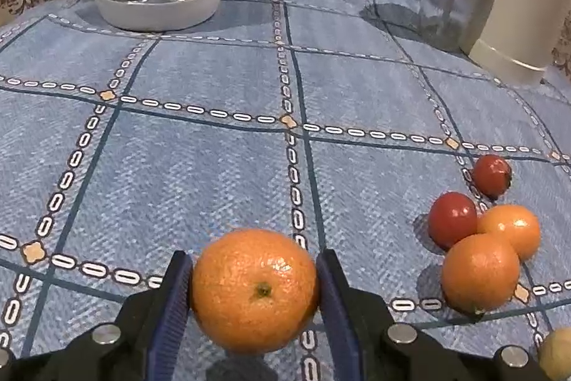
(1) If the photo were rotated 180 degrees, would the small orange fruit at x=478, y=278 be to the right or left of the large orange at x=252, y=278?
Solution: Left.
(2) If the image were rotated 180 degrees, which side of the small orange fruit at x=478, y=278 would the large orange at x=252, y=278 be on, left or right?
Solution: Right.
